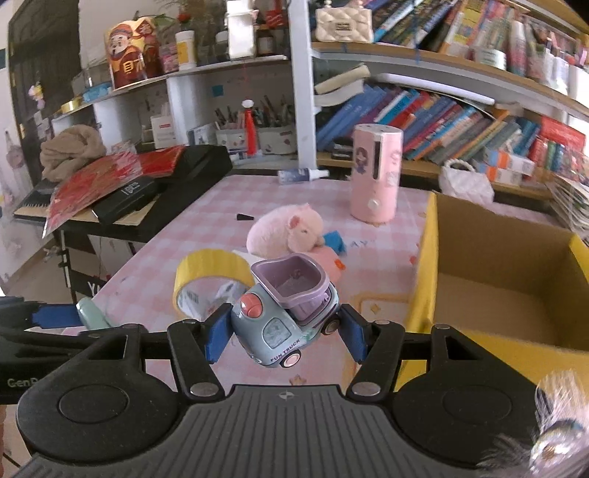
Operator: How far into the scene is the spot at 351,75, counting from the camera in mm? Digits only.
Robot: 547
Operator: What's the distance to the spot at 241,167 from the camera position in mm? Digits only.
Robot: 749
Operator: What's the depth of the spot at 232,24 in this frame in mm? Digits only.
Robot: 440
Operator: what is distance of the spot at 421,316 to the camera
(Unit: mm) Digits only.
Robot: 177
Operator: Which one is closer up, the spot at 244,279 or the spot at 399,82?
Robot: spot at 244,279
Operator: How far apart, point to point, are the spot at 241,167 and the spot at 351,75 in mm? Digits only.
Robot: 386
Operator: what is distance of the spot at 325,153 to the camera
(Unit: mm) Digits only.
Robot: 683
